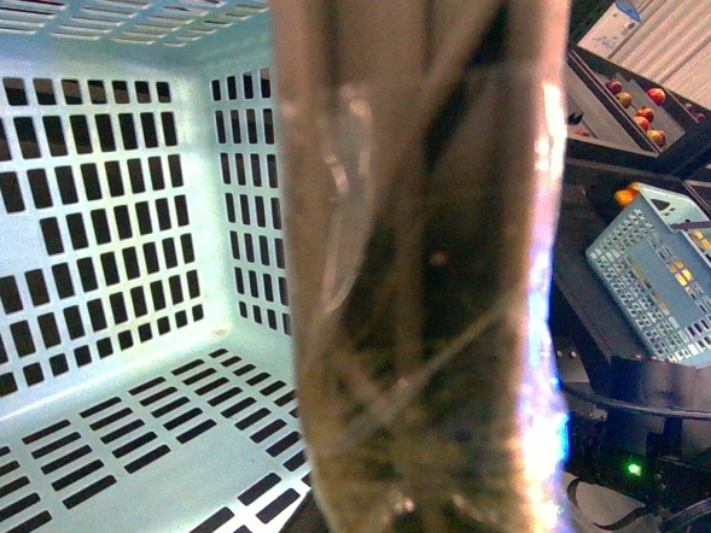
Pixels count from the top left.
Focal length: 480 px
Question: How far into the scene is point (173, 240), counting from the camera (centimetres)? Tell me briefly.
Answer: 34.1 cm from the camera.

Question: Compare the depth of point (656, 249) and point (21, 455). Which is farther? Tell me briefly.
Answer: Point (656, 249) is the farther one.

Question: How far away does point (184, 261) sit from the point where this was shot (centimetres)? Tell me briefly.
Answer: Maybe 35.1 cm.

Question: What's the camera's distance to point (227, 414) (centimetres)? Tell me briefly.
Answer: I'd say 30.4 cm.

